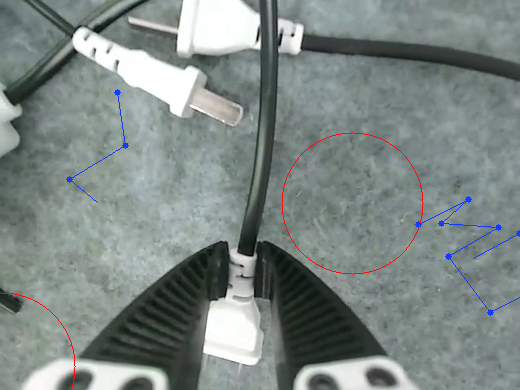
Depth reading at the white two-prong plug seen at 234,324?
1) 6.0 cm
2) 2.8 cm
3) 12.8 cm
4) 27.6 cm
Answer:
3
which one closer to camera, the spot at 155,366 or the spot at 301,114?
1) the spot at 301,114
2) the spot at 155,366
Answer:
2
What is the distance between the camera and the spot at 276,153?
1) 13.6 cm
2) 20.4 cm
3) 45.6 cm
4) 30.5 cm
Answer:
1
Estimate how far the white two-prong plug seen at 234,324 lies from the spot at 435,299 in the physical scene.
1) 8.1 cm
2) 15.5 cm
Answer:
1
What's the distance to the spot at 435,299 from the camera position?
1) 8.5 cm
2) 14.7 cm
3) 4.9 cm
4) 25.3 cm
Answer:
2
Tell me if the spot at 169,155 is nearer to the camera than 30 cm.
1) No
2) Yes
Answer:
2
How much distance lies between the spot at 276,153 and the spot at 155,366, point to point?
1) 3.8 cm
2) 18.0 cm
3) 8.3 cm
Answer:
3
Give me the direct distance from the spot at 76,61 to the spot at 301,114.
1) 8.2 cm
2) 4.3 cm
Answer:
1
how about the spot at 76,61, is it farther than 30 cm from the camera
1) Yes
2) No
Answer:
2
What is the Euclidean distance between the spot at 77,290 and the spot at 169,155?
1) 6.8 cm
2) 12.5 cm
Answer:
1
